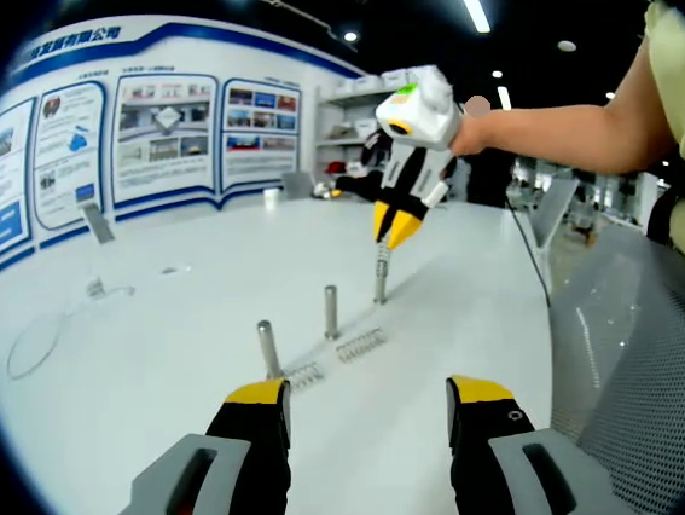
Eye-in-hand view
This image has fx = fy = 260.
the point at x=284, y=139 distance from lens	245 cm
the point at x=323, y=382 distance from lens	20 cm
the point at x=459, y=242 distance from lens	61 cm
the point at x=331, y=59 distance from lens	255 cm
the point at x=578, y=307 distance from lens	22 cm
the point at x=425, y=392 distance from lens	18 cm
